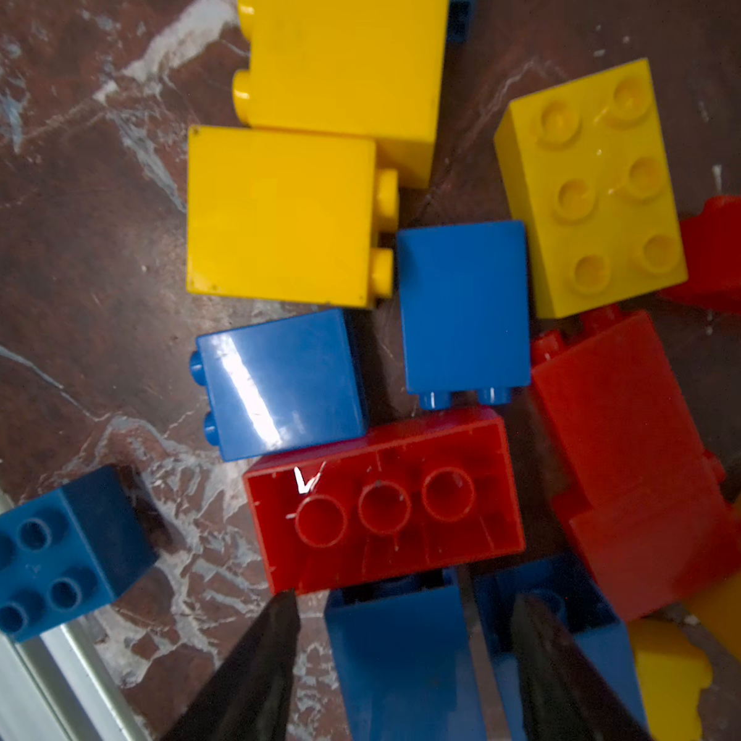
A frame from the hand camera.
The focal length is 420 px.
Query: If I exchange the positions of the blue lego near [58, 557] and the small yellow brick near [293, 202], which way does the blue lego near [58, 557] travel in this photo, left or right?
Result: right
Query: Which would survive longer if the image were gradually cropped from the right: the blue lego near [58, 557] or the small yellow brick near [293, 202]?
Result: the blue lego
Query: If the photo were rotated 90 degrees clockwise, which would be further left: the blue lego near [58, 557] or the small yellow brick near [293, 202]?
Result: the blue lego
